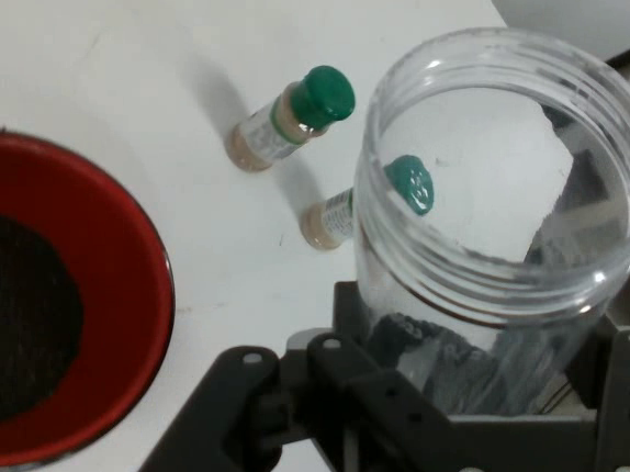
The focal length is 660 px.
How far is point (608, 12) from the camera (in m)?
0.946
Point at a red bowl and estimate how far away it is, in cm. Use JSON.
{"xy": [122, 336], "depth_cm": 34.4}
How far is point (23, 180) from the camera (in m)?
0.331
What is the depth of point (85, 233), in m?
0.353
